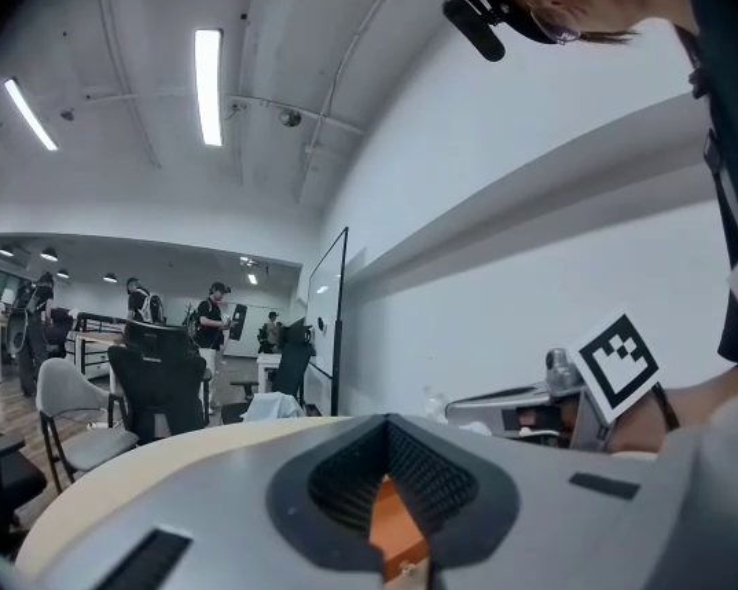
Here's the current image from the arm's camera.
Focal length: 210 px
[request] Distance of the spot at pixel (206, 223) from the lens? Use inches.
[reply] 99.7 inches
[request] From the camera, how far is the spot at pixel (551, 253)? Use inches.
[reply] 17.6 inches
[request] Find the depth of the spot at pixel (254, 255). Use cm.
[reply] 280.7 centimetres
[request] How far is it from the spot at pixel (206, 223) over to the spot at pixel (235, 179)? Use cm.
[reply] 82.7 centimetres
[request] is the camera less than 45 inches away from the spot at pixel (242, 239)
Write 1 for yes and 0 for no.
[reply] 0
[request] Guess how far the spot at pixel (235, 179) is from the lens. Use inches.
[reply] 108.7 inches
